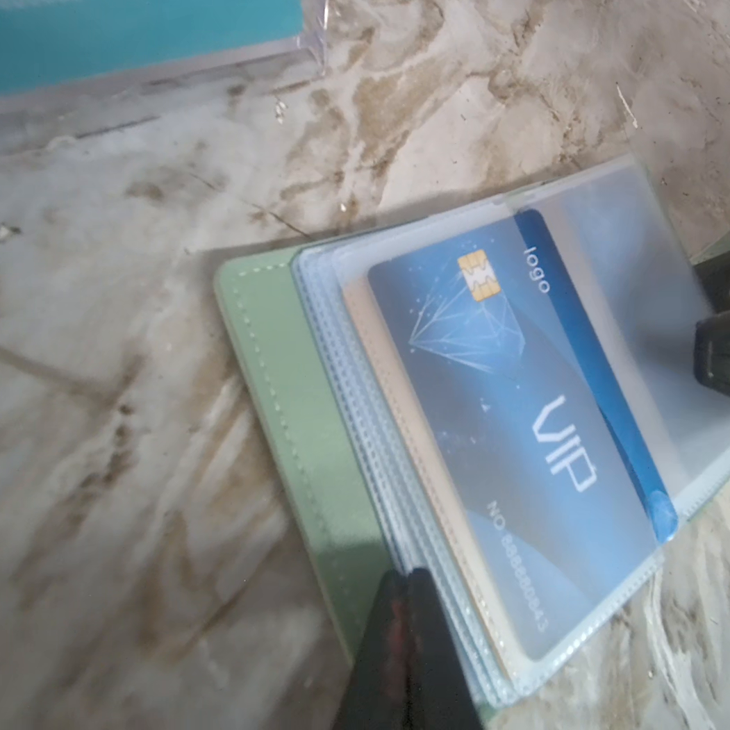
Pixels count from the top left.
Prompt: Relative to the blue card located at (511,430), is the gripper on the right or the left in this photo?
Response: left

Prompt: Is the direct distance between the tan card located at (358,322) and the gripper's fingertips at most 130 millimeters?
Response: Yes.

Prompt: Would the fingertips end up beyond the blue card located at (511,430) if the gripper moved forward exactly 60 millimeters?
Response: Yes.

